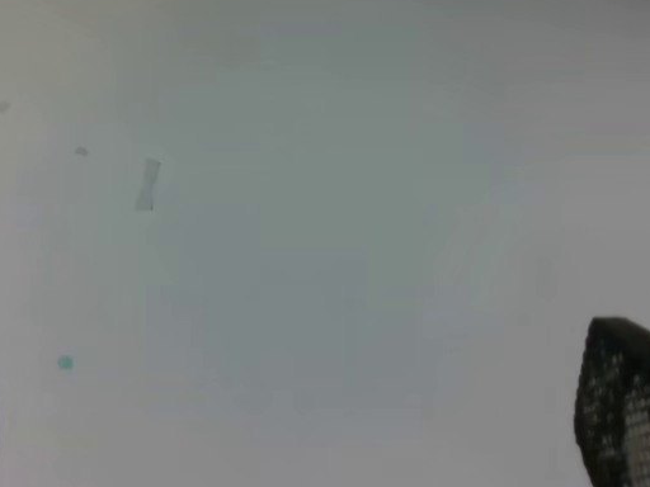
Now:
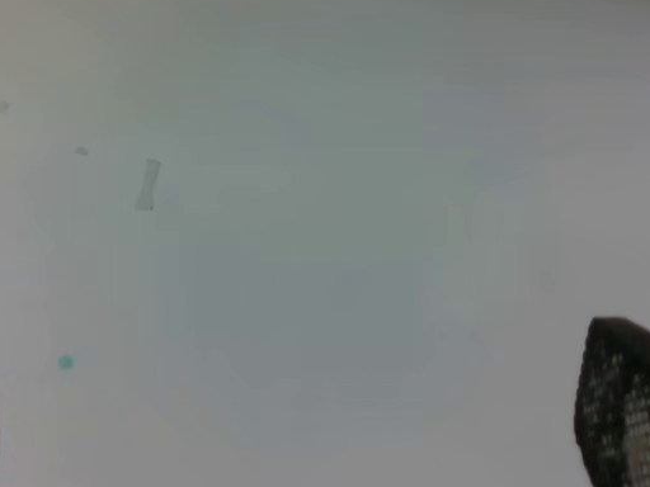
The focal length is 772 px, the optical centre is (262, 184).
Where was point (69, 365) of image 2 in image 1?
[68, 366]
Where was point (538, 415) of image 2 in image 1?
[538, 416]
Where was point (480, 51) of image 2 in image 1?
[480, 51]
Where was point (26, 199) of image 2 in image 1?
[24, 199]
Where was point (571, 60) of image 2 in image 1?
[572, 59]
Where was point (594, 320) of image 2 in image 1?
[594, 320]
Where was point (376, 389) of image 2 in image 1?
[375, 390]
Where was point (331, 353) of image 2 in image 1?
[331, 353]
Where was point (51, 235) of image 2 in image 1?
[50, 235]
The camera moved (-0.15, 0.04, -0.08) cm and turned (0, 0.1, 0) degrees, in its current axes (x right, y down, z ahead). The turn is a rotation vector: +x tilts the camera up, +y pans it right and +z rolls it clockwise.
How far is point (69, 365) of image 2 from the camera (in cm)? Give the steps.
In image 1: (68, 366)
Lens distortion: small
With the camera's turn undone = (68, 366) rotated by (0, -0.1, 0) degrees = (67, 366)
Parallax in x = 67 - 69 = -2 px, too small to triangulate
Depth ≈ 39.9 cm
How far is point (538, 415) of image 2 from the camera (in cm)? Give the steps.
In image 1: (538, 416)
Lens distortion: small
With the camera's turn undone = (538, 416) rotated by (0, -0.1, 0) degrees = (536, 416)
Parallax in x = 536 - 538 = -2 px, too small to triangulate
Depth ≈ 40.1 cm
